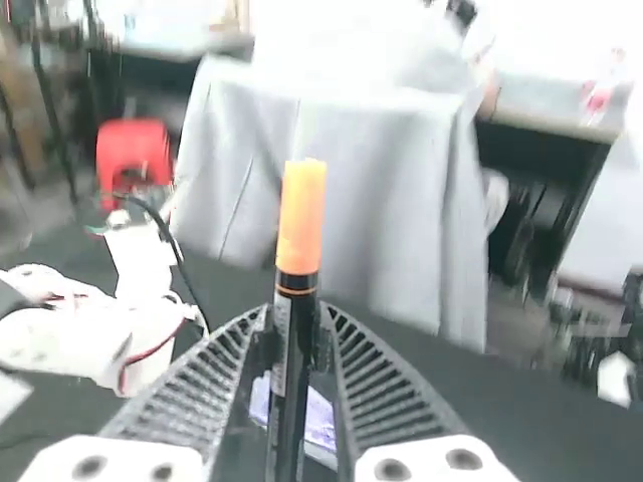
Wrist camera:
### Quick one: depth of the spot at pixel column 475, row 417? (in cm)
I'd say 47.0cm.

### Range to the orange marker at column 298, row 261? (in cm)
Depth: 12.3cm.

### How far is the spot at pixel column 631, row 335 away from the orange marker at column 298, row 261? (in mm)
My estimate is 1422mm.

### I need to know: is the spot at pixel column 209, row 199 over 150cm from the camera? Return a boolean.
false

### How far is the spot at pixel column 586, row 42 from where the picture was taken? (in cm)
It's 153.4cm away.

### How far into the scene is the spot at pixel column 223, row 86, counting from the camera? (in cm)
The spot at pixel column 223, row 86 sits about 78.1cm away.

